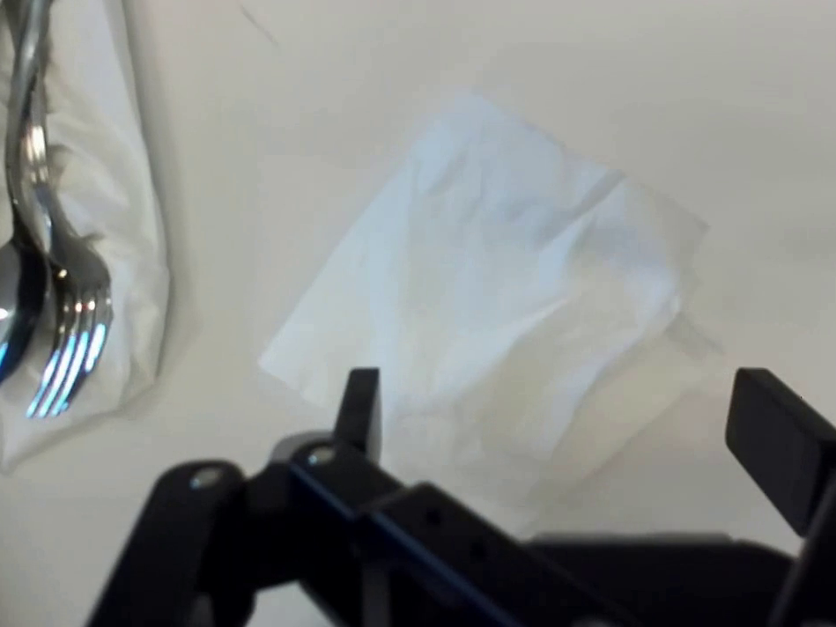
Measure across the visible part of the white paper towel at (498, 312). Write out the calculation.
Physical size ≈ 11.0 cm
Edges: (362, 213), (650, 422)
Size in the image = sqrt((650 - 362)^2 + (422 - 213)^2) = 356 px
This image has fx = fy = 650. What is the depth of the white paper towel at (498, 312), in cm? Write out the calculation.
Distance = focal length * physical size / size in the image = 650 * 11.0 / 356 = 20.1 cm
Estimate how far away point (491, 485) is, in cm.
20.8
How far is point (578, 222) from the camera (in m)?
0.192
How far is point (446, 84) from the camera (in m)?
0.196
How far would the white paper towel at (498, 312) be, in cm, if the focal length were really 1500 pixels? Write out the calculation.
Distance = focal length * physical size / size in the image = 1500 * 11.0 / 356 = 46.3 cm
